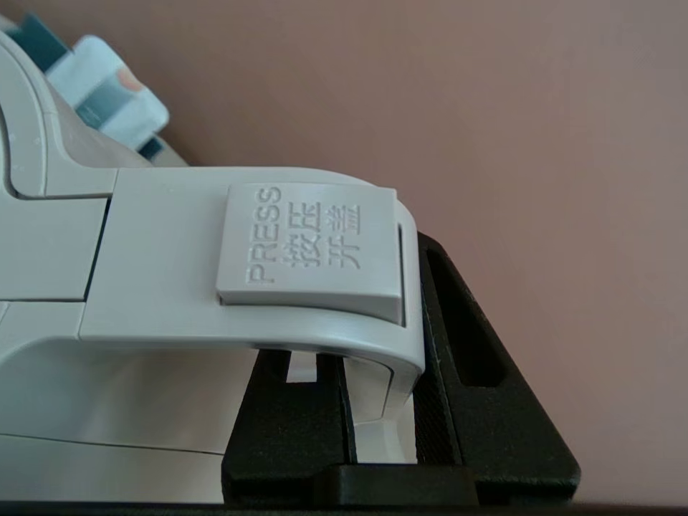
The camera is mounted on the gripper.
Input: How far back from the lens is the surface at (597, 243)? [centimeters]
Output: 36.4
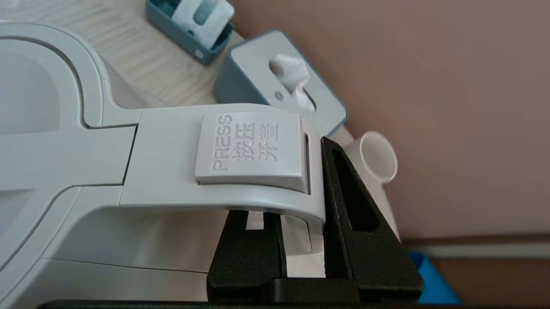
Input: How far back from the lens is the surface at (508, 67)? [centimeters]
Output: 36.8
